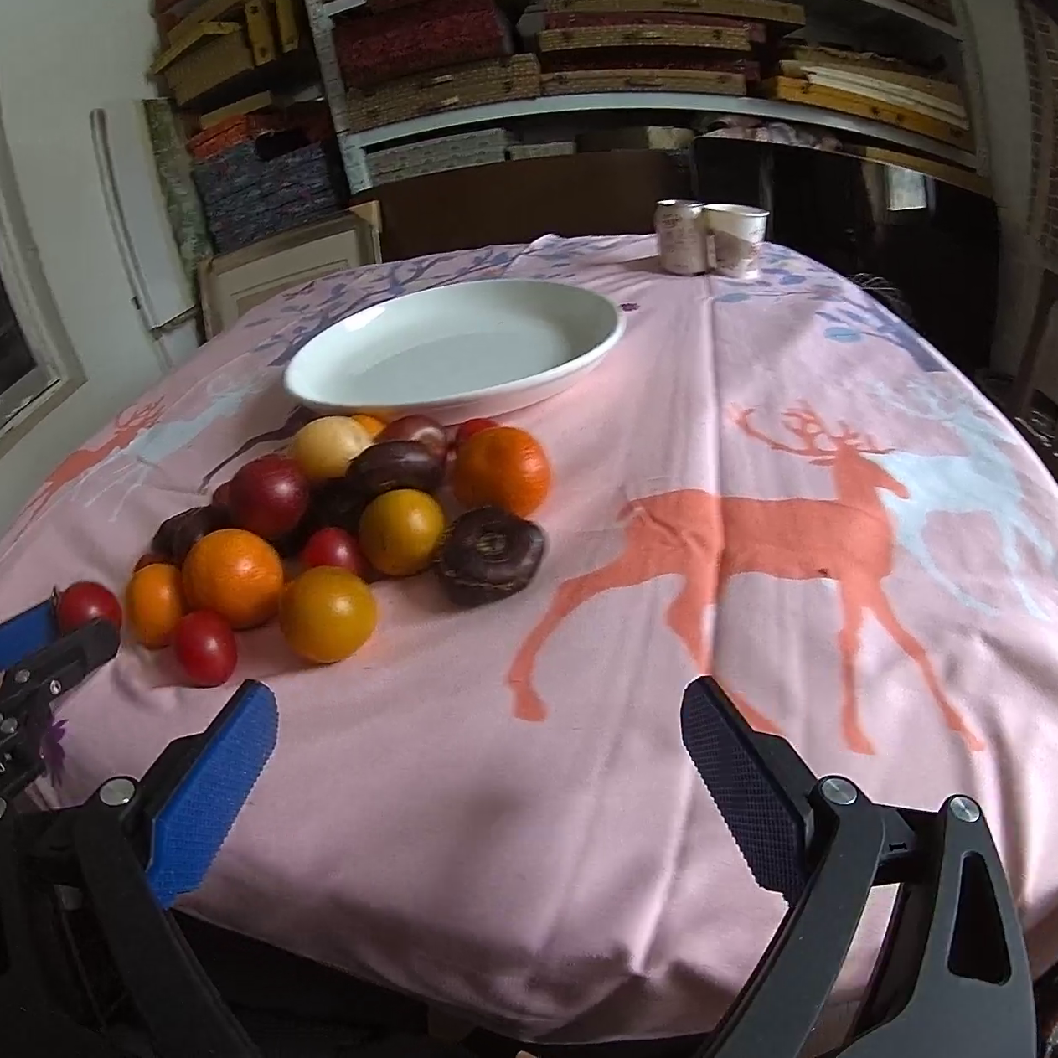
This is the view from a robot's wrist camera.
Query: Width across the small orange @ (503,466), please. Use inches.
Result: I'd say 1.7 inches.
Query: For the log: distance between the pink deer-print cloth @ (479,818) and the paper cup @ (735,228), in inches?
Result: I'd say 23.9 inches.
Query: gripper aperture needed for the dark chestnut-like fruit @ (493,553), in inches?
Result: Something like 1.5 inches.
